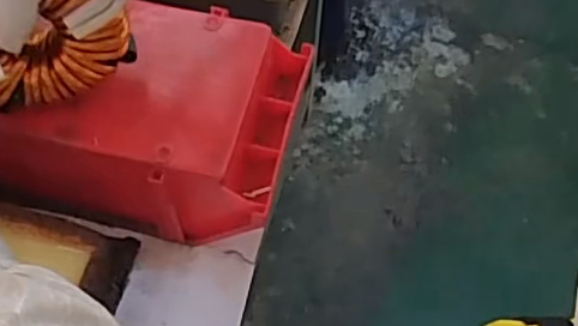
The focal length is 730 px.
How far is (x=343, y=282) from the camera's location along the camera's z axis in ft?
4.66

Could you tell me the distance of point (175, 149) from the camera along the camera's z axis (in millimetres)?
496

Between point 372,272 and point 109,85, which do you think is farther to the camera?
point 372,272

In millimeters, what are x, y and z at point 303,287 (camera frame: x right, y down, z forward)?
(29, 239, 1405)

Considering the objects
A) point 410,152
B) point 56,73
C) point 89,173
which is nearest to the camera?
point 56,73

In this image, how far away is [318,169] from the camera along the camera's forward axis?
1530mm

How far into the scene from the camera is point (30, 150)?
524 mm

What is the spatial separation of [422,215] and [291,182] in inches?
10.87

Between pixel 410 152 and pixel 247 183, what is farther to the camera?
pixel 410 152

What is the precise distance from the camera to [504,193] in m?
1.51

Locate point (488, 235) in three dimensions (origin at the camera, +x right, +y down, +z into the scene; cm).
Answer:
(40.3, 14.6, 147.0)

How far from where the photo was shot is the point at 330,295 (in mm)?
1401

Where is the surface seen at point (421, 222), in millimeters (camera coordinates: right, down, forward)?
(270, 121, 1486)

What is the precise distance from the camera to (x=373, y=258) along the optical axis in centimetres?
144.9

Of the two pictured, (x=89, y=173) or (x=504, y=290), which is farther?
(x=504, y=290)

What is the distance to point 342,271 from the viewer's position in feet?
4.69

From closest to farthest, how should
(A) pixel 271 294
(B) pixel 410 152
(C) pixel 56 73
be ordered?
(C) pixel 56 73 < (A) pixel 271 294 < (B) pixel 410 152

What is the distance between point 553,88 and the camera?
1.65m

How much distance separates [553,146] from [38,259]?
4.237 ft

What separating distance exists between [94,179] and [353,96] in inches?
44.75

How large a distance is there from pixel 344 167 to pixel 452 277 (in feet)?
1.04

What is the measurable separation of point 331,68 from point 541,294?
667 mm

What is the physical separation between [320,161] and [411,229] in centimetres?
23.7
